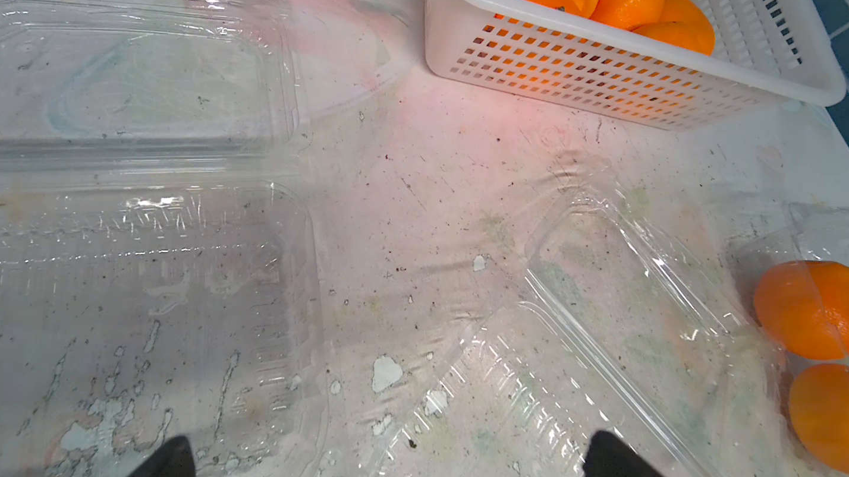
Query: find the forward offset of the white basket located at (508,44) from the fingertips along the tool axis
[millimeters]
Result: about 240 mm
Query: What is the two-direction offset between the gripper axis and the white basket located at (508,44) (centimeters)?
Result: 8.3 cm right; 5.8 cm up
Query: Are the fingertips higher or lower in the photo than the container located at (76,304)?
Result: lower
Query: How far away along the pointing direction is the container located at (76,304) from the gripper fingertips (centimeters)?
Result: about 10.9 cm
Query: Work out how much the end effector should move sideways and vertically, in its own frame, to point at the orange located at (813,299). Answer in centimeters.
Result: 31.9 cm right; 10.3 cm down
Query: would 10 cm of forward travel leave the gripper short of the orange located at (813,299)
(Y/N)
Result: Y
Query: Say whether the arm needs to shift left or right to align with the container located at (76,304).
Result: left
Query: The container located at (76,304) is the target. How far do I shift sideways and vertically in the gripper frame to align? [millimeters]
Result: 169 mm left; 51 mm down
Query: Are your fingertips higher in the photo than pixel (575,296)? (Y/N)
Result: N
